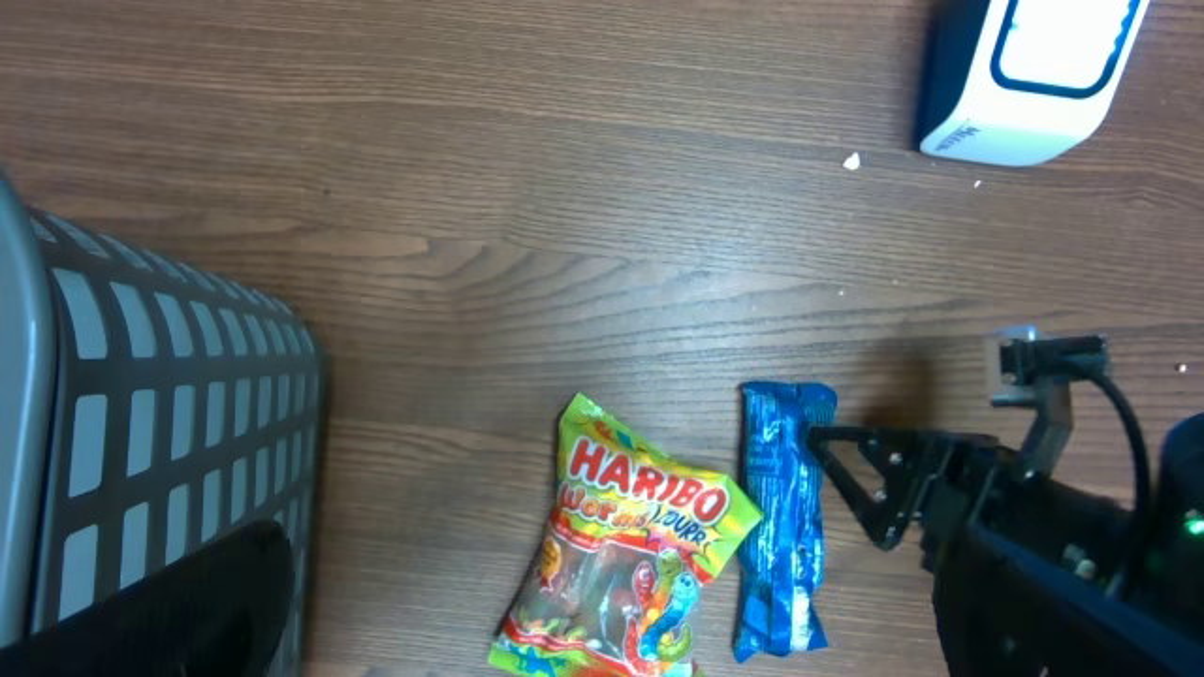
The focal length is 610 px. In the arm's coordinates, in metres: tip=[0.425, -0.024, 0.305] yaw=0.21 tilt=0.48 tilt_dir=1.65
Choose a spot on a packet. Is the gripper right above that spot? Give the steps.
Packet: pixel (653, 518)
Spot straight below the gripper: (572, 400)
Gap right in the picture ≈ 0.051 m
Gap up in the picture ≈ -0.069 m
Picture right, in the arm's axes = (cos(yaw), sin(yaw)) = (cos(0.21), sin(0.21)) = (0.978, 0.208)
Picture up, in the arm's axes = (-sin(yaw), cos(yaw)) = (-0.208, 0.978)
Move = gap right · picture right + gap up · picture up = 0.051 · (0.978, 0.208) + (-0.069) · (-0.208, 0.978) = (0.064, -0.057) m
Goal = tip + move = (0.425, -0.024) + (0.064, -0.057) = (0.489, -0.081) m
Distance to move = √(0.064² + (-0.057)²) = 0.086 m
Lined up (within 0.02 m)? 0.086 ≥ 0.02, so no
